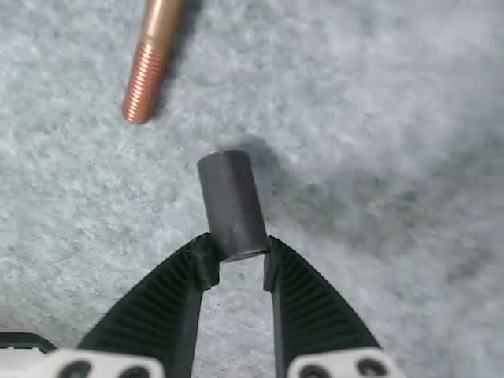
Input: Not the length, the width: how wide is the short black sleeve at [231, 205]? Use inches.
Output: 0.7 in
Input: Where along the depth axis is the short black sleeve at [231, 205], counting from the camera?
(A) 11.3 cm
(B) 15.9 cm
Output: (A)
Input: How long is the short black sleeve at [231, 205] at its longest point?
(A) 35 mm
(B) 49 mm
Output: (A)
